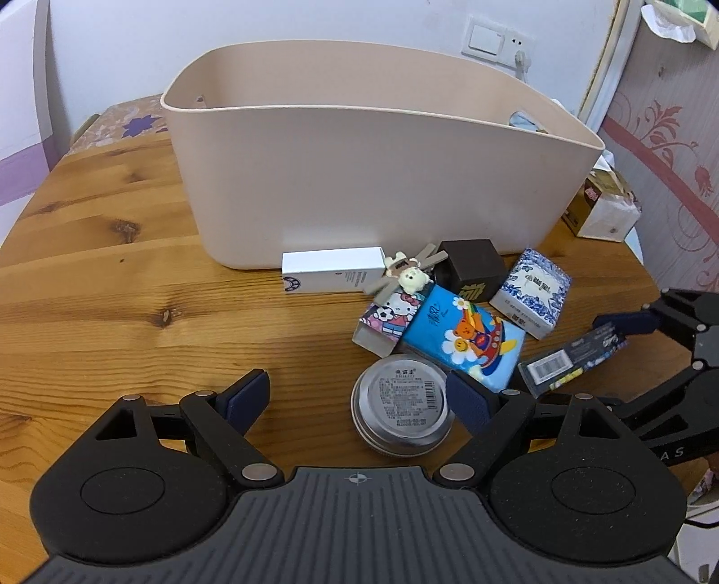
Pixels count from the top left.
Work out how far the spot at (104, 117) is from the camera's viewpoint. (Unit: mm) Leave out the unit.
392

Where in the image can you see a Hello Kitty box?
(382, 321)

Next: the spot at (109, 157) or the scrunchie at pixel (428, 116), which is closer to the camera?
scrunchie not visible

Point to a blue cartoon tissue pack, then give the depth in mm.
(468, 344), 177 millimetres

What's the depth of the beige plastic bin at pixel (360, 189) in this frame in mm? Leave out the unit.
165

